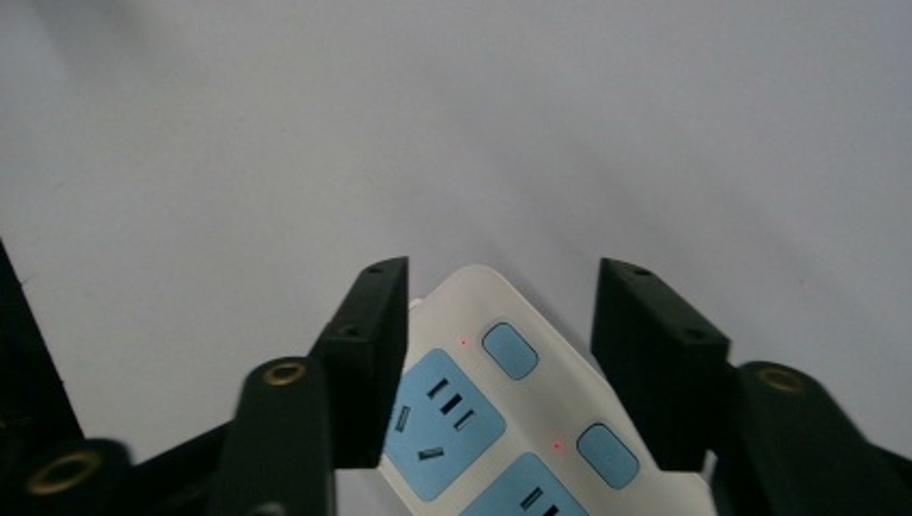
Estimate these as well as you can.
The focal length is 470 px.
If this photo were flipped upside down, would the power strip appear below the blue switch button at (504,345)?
no
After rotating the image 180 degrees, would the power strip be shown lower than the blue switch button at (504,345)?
no
